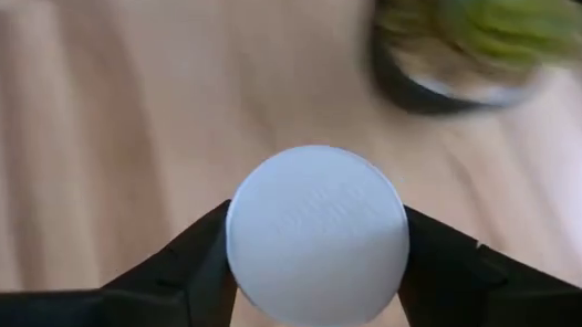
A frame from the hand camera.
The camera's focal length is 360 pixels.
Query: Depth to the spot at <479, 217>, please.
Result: 22.3 cm
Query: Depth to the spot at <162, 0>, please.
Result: 23.5 cm
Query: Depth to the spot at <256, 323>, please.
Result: 20.0 cm
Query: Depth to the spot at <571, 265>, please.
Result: 22.2 cm
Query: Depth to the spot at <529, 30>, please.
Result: 16.4 cm
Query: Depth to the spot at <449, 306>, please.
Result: 7.1 cm
